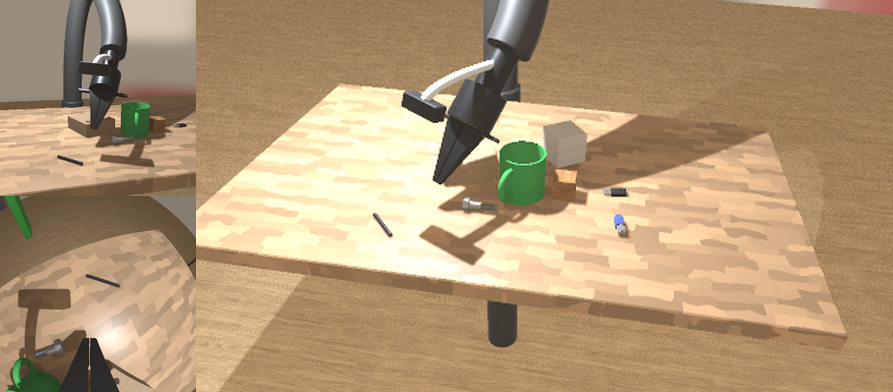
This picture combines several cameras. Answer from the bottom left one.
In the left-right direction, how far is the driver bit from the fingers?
Right by 0.9 inches.
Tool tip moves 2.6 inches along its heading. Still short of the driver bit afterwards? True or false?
True.
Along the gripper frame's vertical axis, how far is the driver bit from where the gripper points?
Up by 1.6 inches.
